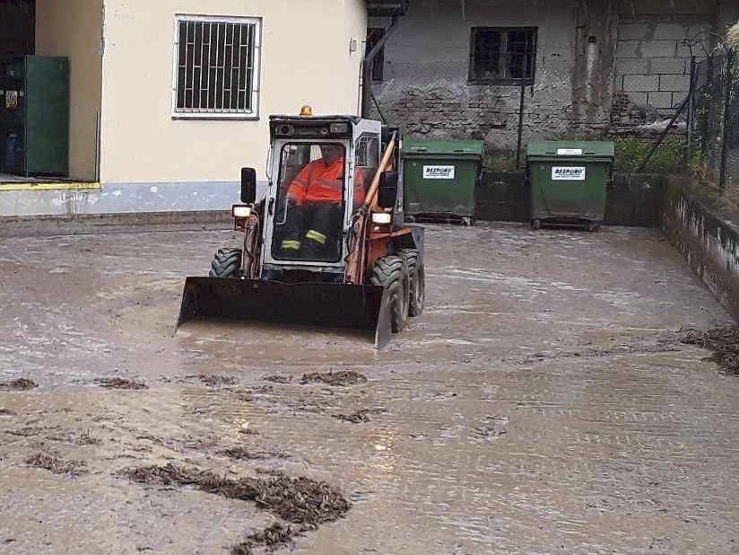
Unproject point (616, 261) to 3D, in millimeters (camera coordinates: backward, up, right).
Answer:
(-14211, 195, 3067)

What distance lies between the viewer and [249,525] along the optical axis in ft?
16.4

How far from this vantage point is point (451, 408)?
23.5ft

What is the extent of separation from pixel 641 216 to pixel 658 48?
13.3ft

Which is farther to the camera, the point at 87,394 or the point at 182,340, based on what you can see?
the point at 182,340

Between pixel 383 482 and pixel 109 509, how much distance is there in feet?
4.43

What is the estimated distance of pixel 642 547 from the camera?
196 inches

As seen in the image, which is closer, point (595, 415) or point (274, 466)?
point (274, 466)

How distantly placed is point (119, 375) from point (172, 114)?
336 inches

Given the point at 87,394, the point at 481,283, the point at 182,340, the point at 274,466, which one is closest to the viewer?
the point at 274,466

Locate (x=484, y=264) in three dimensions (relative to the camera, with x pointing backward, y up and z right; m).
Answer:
(-13.60, 0.15, 1.37)

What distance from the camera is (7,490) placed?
5.32 m

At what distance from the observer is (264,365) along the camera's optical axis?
814cm

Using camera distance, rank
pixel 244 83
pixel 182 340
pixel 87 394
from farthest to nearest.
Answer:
pixel 244 83, pixel 182 340, pixel 87 394

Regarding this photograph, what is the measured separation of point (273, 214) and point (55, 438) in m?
3.57

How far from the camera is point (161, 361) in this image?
811cm

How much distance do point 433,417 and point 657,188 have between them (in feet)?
39.0

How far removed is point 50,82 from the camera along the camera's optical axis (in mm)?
15852

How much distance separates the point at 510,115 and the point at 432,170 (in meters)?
4.14

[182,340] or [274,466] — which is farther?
[182,340]

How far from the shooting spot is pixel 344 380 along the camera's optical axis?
7727 millimetres

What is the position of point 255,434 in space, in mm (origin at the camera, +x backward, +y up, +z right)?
(-6418, -877, -641)

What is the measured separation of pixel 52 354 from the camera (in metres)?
8.23
